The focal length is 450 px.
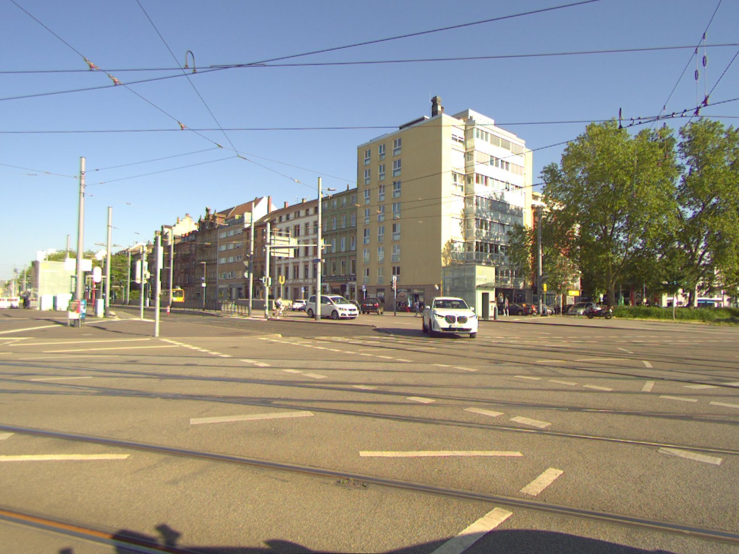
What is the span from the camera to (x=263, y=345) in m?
13.3

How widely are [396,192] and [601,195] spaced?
24725 millimetres

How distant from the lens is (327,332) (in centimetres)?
1880

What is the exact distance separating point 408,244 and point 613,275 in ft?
76.4

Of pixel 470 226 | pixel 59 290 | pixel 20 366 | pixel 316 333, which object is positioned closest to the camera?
pixel 20 366

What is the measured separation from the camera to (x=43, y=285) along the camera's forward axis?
1522 inches

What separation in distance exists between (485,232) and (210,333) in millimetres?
46706

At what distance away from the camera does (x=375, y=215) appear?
62.4 meters

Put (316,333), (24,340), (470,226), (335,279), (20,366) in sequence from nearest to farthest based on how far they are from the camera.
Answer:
1. (20,366)
2. (24,340)
3. (316,333)
4. (470,226)
5. (335,279)

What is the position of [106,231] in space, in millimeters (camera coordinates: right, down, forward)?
(-17952, -3007, 30277)

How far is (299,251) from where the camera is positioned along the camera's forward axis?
76.3 m

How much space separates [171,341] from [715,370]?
14036mm

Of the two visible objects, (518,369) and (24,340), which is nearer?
(518,369)

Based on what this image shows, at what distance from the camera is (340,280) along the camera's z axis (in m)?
67.7

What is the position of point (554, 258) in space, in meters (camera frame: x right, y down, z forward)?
(19.32, -1.88, 48.42)

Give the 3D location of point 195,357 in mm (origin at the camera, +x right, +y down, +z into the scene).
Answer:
(-4047, 1807, 10412)

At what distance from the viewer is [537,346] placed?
14685mm

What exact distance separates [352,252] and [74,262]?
46.4 metres

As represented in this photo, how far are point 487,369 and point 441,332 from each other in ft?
33.5

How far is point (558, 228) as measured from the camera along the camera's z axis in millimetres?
50241

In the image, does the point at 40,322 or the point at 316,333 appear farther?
the point at 40,322

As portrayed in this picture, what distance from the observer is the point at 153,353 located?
11.1m

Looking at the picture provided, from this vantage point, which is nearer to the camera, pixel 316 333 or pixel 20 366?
pixel 20 366
